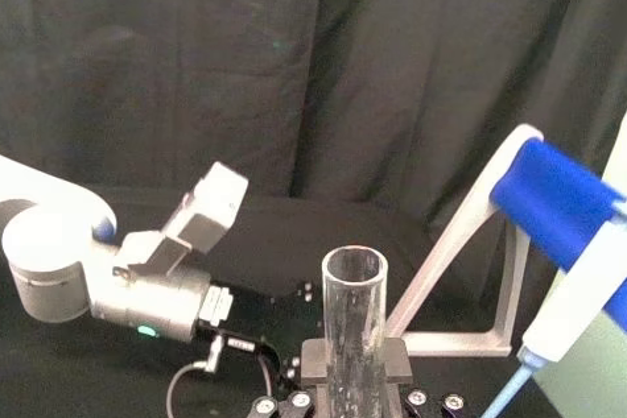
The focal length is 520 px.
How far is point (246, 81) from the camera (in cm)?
74.0
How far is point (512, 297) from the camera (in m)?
0.569
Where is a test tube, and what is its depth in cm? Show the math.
Position in the image: (355, 270)
Endpoints: (326, 352), (382, 352)
Size in pixels = 382 - 326 = 56 px
Physical size ≈ 1.7 cm
Distance = focal length · physical size / size in pixels = 520 · 1.7 / 56 = 15.8 cm
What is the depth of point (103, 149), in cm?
77.1
